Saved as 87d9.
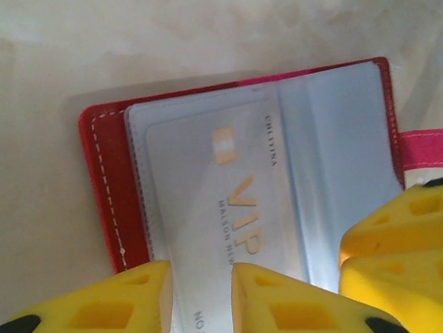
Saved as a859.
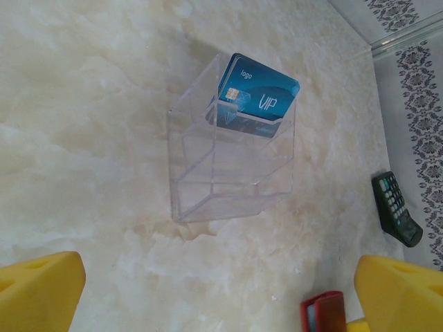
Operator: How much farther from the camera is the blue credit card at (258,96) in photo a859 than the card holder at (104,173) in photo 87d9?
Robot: 130 mm
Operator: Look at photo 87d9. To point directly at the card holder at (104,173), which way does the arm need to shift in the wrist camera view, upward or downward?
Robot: up
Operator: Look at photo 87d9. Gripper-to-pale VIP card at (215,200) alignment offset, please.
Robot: right: 4 mm, then up: 6 mm
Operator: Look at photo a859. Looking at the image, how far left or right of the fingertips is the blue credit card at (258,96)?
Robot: right: 32 mm
